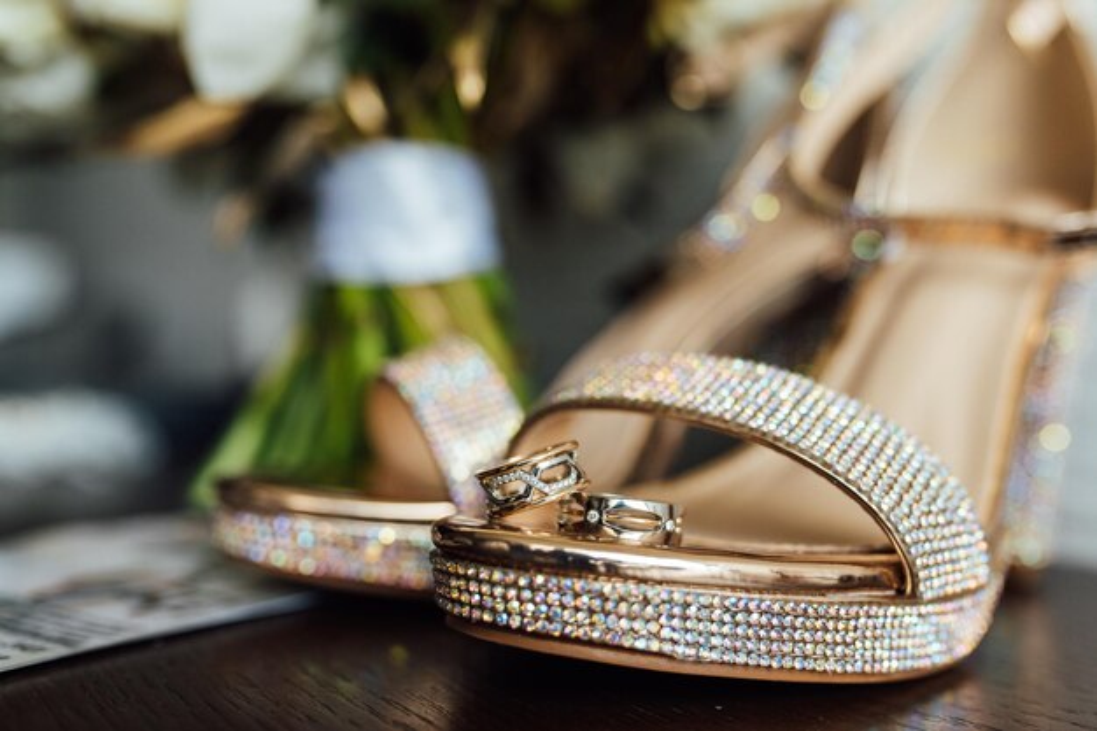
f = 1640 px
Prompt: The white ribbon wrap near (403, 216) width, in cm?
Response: 4.8 centimeters or so.

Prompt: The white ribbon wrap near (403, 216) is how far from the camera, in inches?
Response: That's 17.6 inches.

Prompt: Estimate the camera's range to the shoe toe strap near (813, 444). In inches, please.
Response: About 12.0 inches from the camera.

